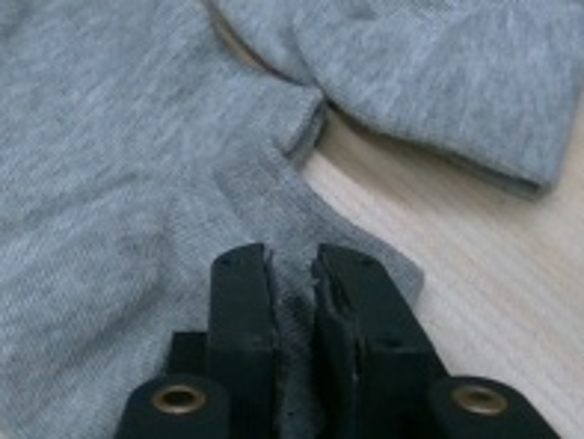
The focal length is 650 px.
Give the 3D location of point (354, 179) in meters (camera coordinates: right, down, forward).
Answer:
(0.012, -0.008, 0.131)

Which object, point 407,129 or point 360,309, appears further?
point 407,129

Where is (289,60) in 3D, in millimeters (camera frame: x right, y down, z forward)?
(-1, -33, 137)

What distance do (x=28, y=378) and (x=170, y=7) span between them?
8.5 cm

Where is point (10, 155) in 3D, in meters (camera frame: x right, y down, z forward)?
(-0.054, -0.012, 0.119)

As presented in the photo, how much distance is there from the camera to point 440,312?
0.119m

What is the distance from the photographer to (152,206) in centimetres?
11.0

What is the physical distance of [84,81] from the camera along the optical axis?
0.131 meters

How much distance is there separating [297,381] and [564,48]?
0.303 feet

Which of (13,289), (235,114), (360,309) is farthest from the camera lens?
(235,114)

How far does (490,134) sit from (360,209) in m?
0.027

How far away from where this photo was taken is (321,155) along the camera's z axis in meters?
0.128

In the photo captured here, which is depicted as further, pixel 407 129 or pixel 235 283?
pixel 407 129

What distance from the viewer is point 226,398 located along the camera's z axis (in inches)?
2.59

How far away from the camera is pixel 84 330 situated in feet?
0.316

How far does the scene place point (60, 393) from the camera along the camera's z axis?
0.312 feet

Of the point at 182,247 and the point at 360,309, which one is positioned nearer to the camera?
the point at 360,309

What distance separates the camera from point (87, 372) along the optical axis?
97 mm

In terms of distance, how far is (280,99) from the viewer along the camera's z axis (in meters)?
0.125

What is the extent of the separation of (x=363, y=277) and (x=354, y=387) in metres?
0.017

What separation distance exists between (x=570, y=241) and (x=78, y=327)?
9.2 centimetres

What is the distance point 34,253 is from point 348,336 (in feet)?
0.183

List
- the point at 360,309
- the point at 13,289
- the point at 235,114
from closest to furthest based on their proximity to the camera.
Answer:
the point at 360,309
the point at 13,289
the point at 235,114
